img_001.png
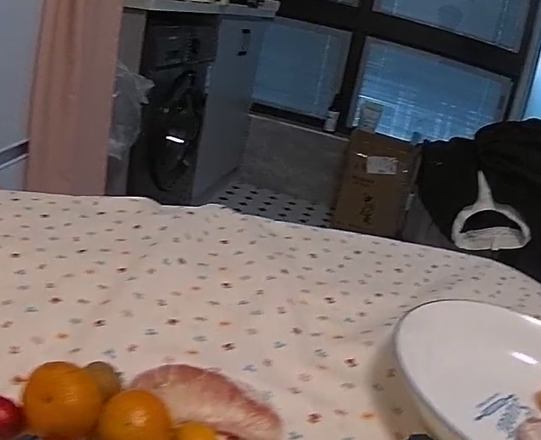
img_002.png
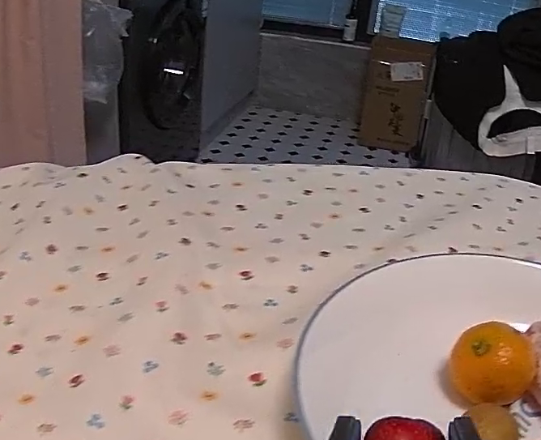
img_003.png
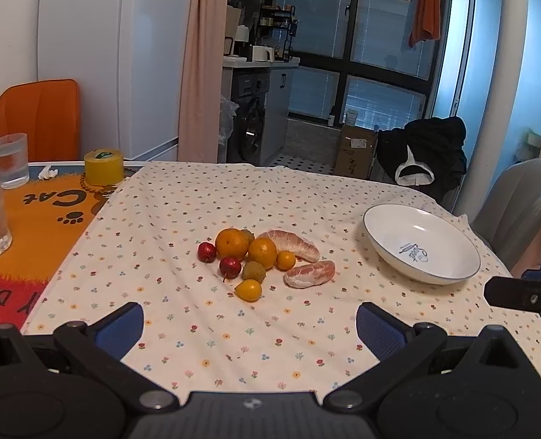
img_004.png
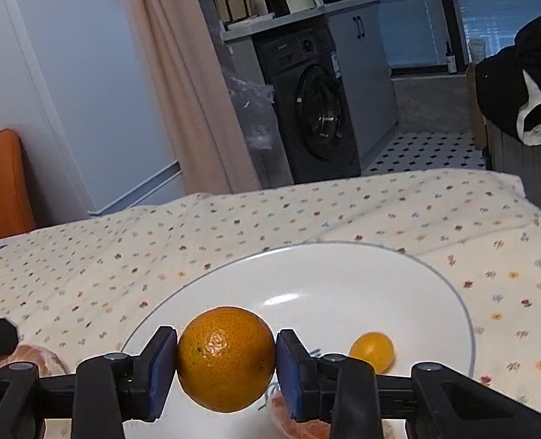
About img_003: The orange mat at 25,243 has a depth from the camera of 0.4 m.
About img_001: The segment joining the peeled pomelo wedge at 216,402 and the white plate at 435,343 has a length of 0.2 m.
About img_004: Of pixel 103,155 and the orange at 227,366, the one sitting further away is pixel 103,155.
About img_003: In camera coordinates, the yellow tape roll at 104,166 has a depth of 0.5 m.
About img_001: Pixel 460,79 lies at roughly 2.7 m from the camera.
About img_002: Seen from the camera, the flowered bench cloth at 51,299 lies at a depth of 0.3 m.
